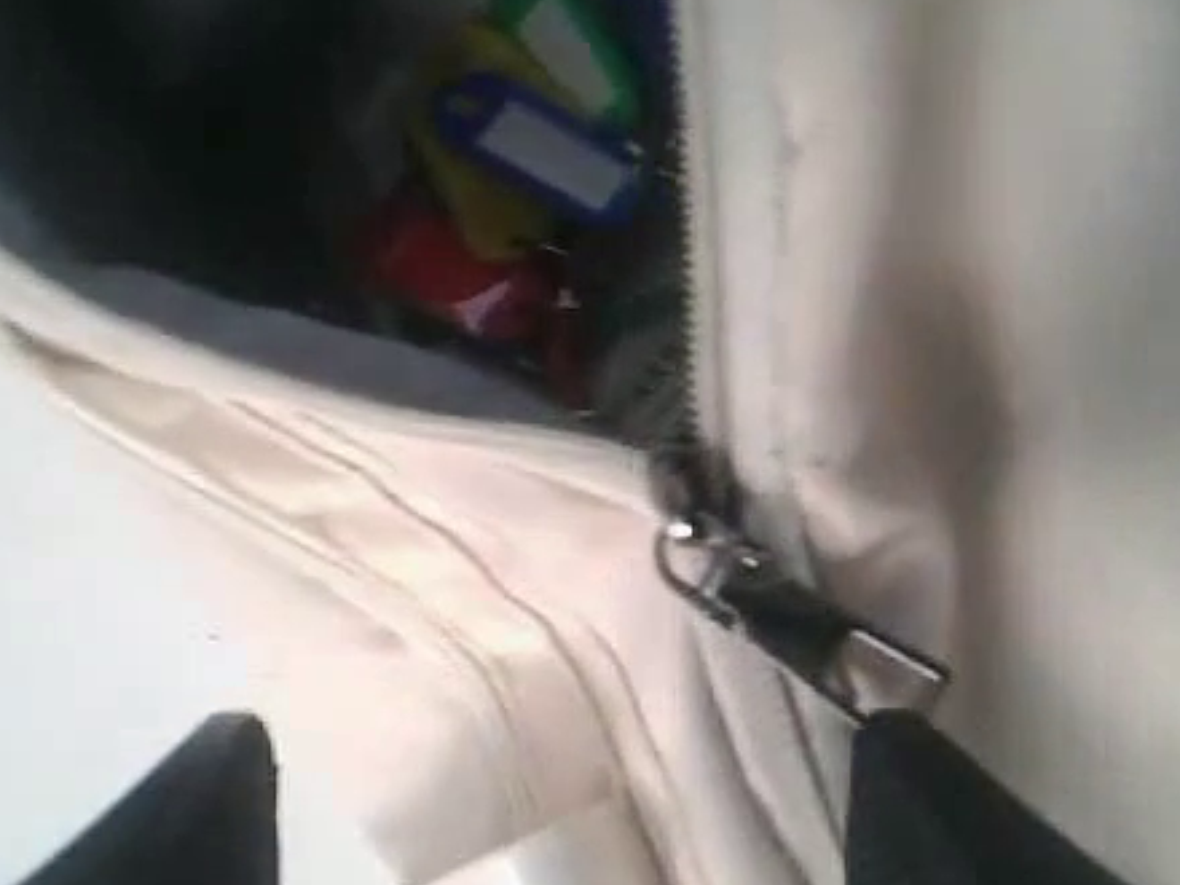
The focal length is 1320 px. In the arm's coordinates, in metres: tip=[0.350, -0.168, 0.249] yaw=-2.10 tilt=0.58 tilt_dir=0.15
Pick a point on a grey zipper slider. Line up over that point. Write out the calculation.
Grey zipper slider: pixel (736, 583)
Going straight down, the gripper lands at: (897, 649)
Gap right in the image ≈ 0.008 m (measured in the arm's xy plane; from this camera angle, the point appears left of the landing spot)
Gap up in the image ≈ 0.020 m
Image right, in the arm's axes = (cos(yaw), sin(yaw)) = (cos(-2.10), sin(-2.10)) = (-0.505, -0.863)
Image up, in the arm's axes = (-sin(yaw), cos(yaw)) = (0.863, -0.505)
Move = gap right * image right + gap up * image up = 0.008 * (-0.505, -0.863) + 0.020 * (0.863, -0.505) = (0.013, -0.017) m
New position = tip + move = (0.350, -0.168) + (0.013, -0.017) = (0.363, -0.185) m
Length of the move = sqrt(0.013^2 + (-0.017)^2) = 0.021 m
Lined up before moving (within 0.02 m)? 0.021 >= 0.02, so no
